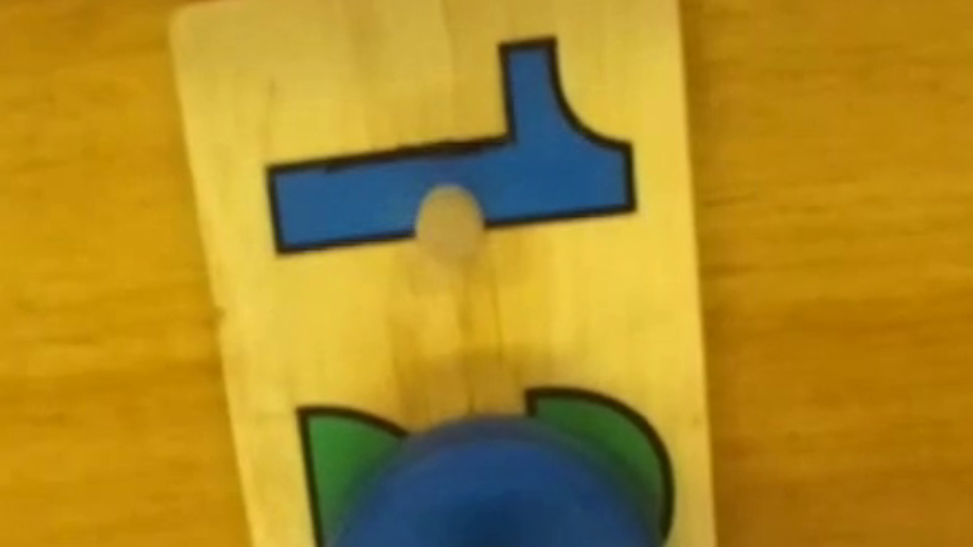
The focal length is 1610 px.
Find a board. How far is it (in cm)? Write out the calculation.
Pixel: (477, 82)
Edges: (252, 530), (709, 484)
Apparent size = sqrt((709 - 252)^2 + (530 - 484)^2) = 459 px
Actual size: about 5.4 cm
Distance from the camera = focal length * actual size / apparent size = 1610 * 5.4 / 459 = 18.9 cm
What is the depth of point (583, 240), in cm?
17.8
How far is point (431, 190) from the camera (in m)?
0.177
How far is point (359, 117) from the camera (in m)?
0.176
